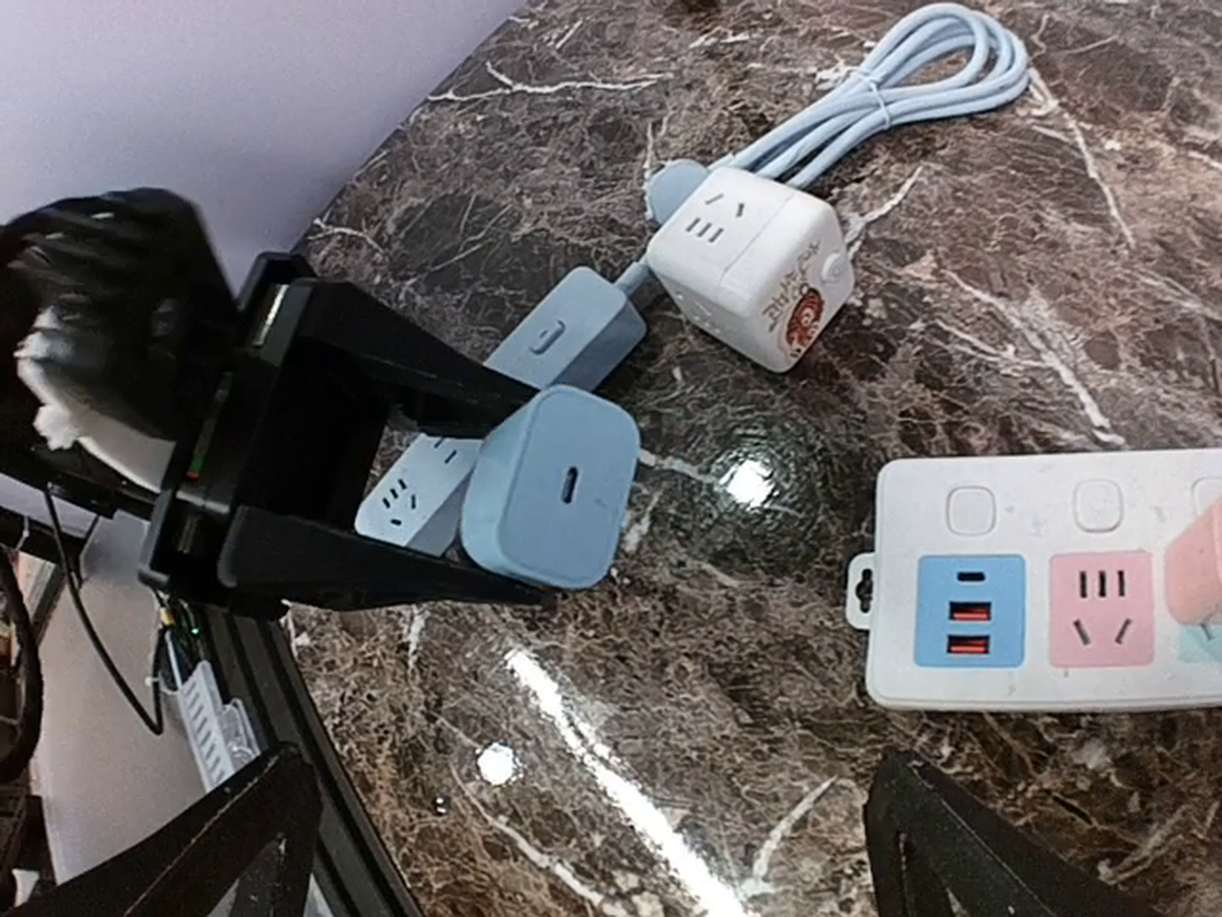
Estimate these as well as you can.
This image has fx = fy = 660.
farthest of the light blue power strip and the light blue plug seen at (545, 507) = The light blue power strip.
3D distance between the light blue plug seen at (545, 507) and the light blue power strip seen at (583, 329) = 16.6 centimetres.
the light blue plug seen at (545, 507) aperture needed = 3.6 centimetres.
